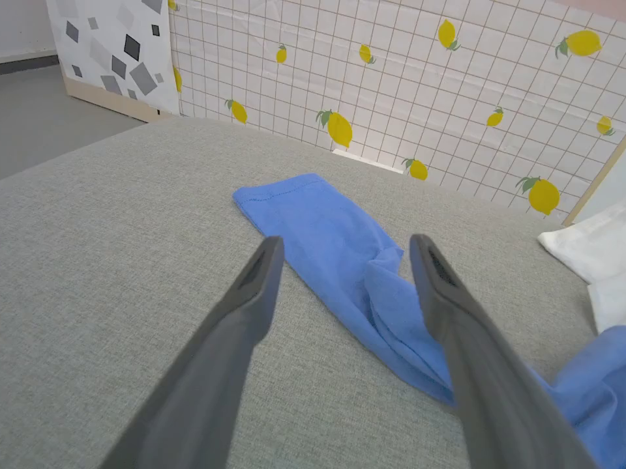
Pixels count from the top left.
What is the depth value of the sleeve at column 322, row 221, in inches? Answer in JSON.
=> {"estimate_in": 11.5}
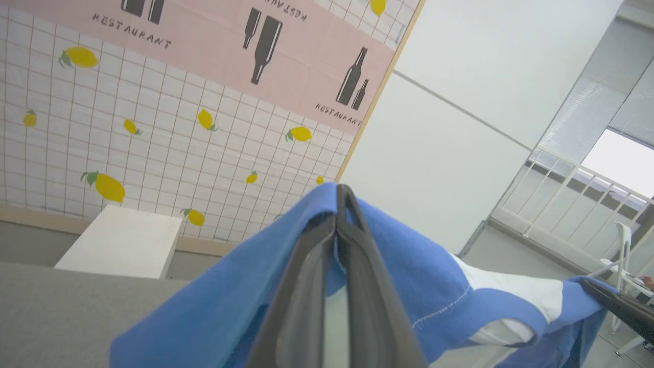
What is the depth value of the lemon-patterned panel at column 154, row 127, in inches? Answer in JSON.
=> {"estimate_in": 27.8}
